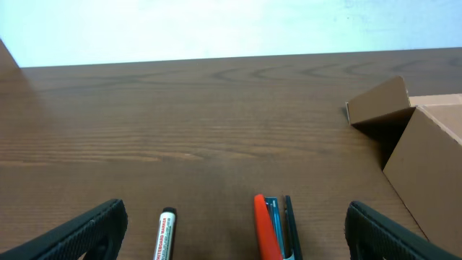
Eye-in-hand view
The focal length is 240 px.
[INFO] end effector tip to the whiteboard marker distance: 166mm
